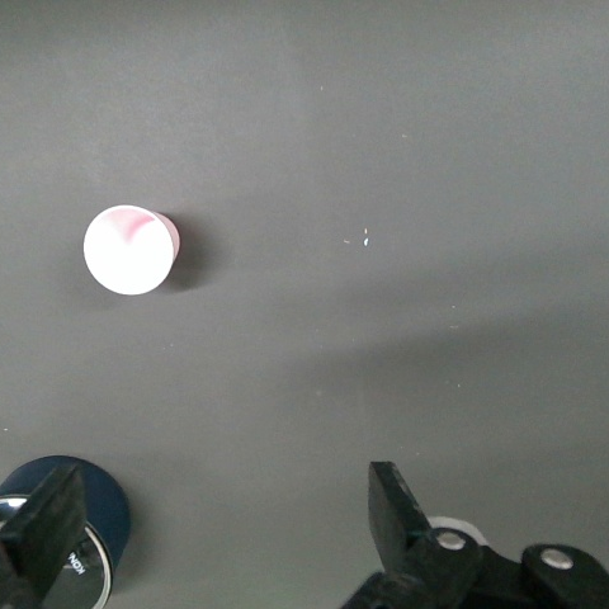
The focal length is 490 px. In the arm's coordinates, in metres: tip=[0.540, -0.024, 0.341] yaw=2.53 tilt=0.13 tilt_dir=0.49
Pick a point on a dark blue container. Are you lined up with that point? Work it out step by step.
Dark blue container: pixel (111, 510)
Where the gripper would land: (269, 301)
Error right in the image ~ -0.175 m
Error up in the image ~ -0.226 m
Image right, in the arm's axes = (cos(yaw), sin(yaw)) = (cos(2.53), sin(2.53)) = (-0.819, 0.574)
Image up, in the arm's axes = (-sin(yaw), cos(yaw)) = (-0.574, -0.819)
Move = error right * image right + error up * image up = -0.175 * (-0.819, 0.574) + (-0.226) * (-0.574, -0.819) = (0.273, 0.085) m
Target = tip + move = (0.540, -0.024) + (0.273, 0.085) = (0.813, 0.061) m
Distance to move = sqrt(0.273**2 + 0.085**2) = 0.286 m
Lined up (within 0.02 m)? 0.286 >= 0.02, so no
